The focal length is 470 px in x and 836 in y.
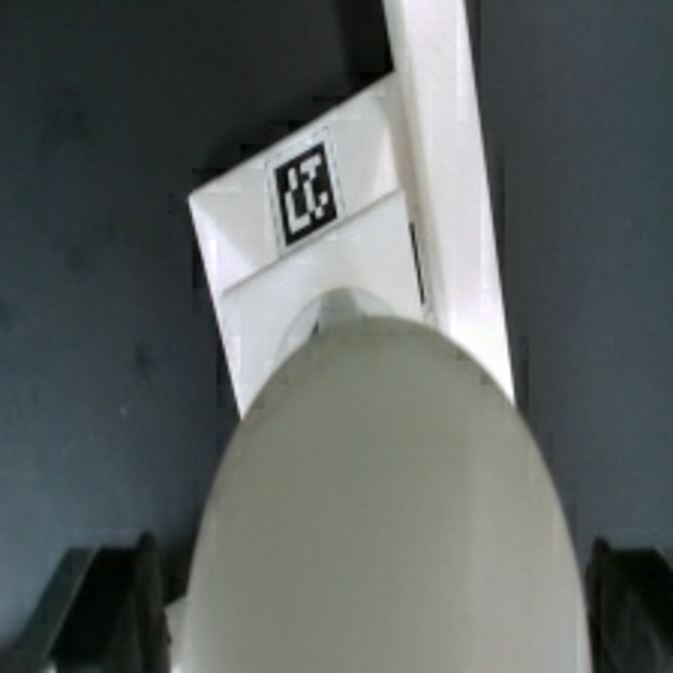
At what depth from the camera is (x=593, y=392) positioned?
0.727 ft

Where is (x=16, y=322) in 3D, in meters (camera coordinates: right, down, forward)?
(-0.131, -0.002, 0.192)

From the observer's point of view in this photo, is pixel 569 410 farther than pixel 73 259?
Yes

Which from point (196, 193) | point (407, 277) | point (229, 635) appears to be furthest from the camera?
point (196, 193)

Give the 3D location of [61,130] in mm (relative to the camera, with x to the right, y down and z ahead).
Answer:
(-107, -43, 183)

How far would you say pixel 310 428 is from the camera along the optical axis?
0.232ft

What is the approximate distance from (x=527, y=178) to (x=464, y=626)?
0.16 meters

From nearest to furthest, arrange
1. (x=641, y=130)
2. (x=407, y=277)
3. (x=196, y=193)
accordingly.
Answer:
(x=407, y=277)
(x=196, y=193)
(x=641, y=130)

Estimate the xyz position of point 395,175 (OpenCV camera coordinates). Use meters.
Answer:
(0.020, -0.033, 0.180)

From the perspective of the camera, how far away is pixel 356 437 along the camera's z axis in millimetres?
70

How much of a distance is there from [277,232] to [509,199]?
0.328ft

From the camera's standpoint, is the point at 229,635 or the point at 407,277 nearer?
the point at 229,635

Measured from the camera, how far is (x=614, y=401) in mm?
223

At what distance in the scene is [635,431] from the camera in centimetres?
22.7

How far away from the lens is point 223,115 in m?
0.19

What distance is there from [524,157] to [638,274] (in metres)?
0.06

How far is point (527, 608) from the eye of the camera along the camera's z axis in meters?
0.06

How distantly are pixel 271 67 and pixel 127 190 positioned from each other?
63 millimetres

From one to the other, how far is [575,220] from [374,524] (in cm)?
17.5

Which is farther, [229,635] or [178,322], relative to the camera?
[178,322]

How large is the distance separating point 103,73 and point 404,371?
0.17 metres

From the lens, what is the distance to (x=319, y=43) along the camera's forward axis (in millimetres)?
186

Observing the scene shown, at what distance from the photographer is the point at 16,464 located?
0.20m
